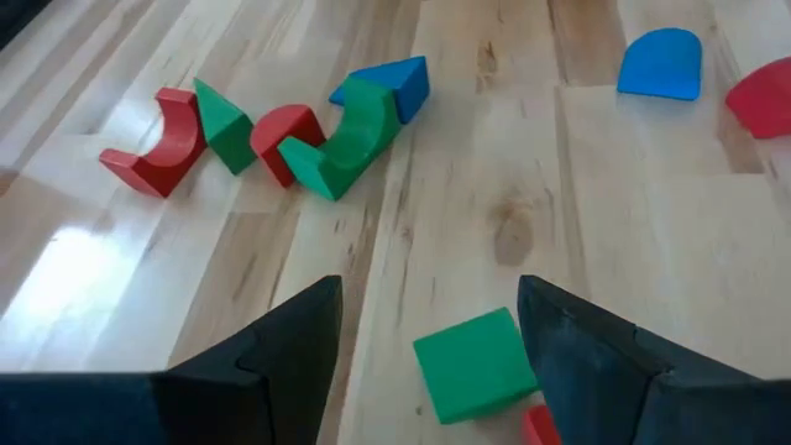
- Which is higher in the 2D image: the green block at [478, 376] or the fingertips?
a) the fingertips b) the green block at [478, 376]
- a) the fingertips
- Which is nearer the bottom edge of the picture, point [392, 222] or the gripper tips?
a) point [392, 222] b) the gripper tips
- b) the gripper tips
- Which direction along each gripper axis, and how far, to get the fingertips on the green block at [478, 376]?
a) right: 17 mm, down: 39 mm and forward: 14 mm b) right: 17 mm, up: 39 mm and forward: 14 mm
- a) right: 17 mm, down: 39 mm and forward: 14 mm
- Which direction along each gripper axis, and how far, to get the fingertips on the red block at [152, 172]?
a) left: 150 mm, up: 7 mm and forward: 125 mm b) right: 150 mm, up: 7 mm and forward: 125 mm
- a) left: 150 mm, up: 7 mm and forward: 125 mm
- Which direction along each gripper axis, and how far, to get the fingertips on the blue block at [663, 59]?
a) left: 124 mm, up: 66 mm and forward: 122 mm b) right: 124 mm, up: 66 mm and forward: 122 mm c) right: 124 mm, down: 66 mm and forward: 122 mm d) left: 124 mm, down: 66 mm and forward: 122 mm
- b) right: 124 mm, up: 66 mm and forward: 122 mm
